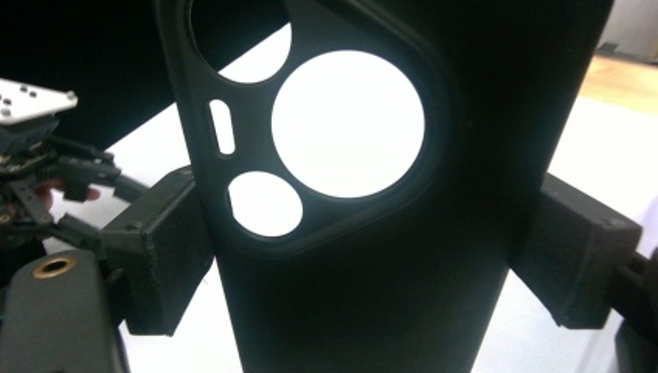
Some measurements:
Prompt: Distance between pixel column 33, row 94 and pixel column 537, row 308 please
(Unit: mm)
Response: 420mm

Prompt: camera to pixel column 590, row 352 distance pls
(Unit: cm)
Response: 20.8cm

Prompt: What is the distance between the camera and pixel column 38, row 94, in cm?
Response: 27.5cm

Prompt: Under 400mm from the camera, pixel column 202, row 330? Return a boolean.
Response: true

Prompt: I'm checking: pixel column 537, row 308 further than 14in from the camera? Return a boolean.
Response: false

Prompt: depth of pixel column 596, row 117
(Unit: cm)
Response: 31.5cm

